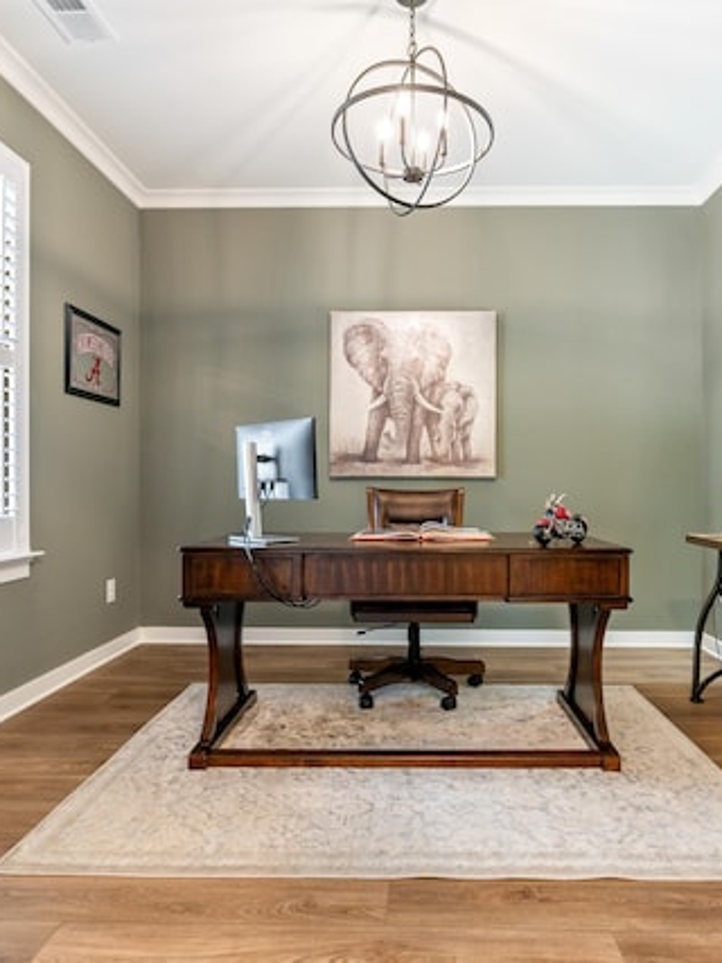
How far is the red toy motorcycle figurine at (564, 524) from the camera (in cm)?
246.5
